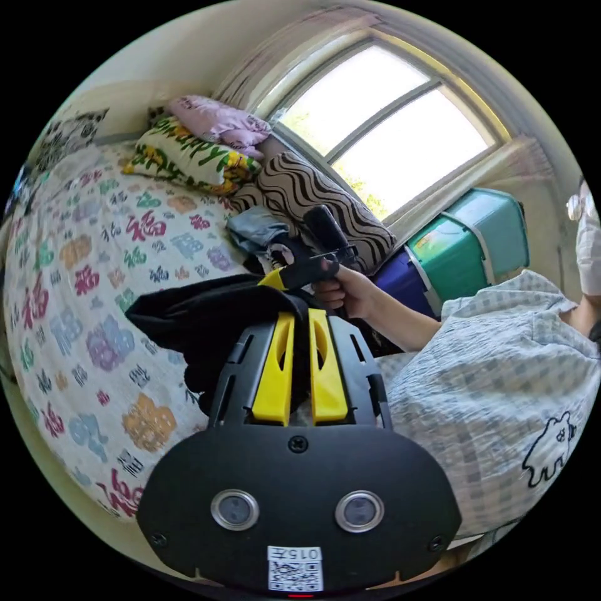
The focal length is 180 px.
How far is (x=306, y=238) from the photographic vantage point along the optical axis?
3.033ft

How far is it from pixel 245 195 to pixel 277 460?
46.46 inches

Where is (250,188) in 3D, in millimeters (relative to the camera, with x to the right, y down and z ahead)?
(-323, -727, 901)

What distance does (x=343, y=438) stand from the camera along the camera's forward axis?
0.05 m

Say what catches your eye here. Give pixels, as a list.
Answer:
- bedspread (93, 263)
- striped pillow (313, 195)
- pale checked shirt (494, 387)
- green storage box (482, 244)
- black long pants (206, 318)
- window (388, 119)

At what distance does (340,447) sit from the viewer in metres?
0.04

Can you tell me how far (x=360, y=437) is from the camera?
0.05 meters

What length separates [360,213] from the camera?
812mm

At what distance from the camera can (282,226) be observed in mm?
809

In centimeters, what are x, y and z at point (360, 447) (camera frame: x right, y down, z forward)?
(1.8, 4.5, 4.4)

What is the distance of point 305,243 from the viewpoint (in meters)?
0.91

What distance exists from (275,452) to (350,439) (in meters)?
0.02

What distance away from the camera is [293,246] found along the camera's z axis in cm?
79.8
